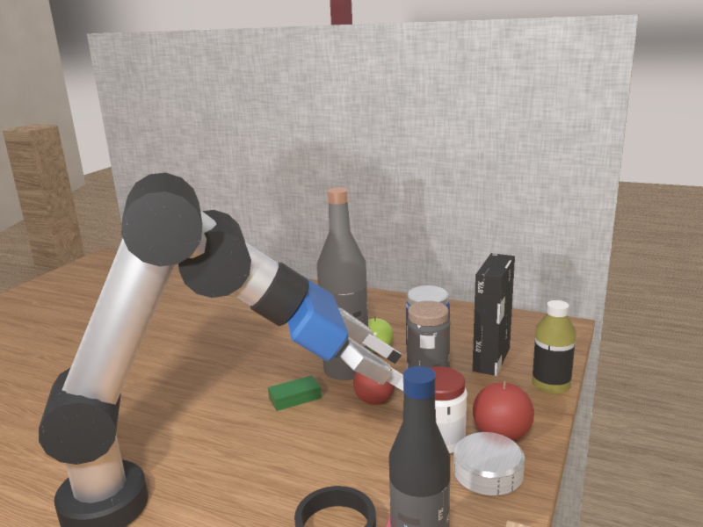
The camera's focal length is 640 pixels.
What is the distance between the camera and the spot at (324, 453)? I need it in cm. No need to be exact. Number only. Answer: 85
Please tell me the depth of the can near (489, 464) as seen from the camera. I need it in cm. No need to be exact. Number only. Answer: 76
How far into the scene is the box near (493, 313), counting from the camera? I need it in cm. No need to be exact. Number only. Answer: 97
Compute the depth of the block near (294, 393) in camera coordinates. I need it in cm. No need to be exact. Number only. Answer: 95
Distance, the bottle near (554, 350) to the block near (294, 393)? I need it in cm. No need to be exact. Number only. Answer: 39
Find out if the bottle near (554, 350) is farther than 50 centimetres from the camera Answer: Yes
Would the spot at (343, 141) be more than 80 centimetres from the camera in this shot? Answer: Yes
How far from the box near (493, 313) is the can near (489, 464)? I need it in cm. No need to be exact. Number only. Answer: 27
